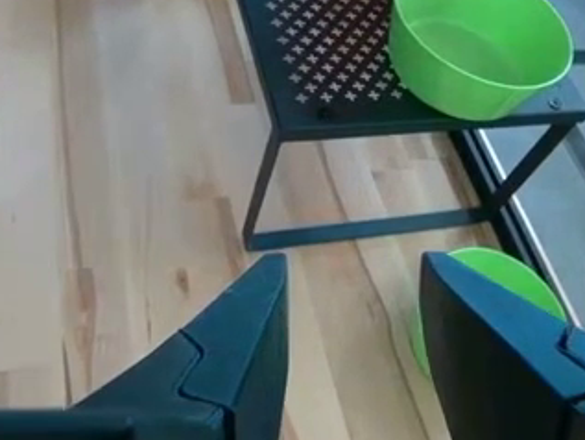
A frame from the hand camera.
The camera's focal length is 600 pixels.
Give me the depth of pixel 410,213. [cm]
52.2 centimetres.

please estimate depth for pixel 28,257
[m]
0.428 metres.

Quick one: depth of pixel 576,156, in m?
1.851 metres.

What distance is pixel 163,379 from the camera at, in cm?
6.3 centimetres.

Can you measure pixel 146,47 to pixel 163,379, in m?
0.535 metres.

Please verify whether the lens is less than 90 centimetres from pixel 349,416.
Yes.

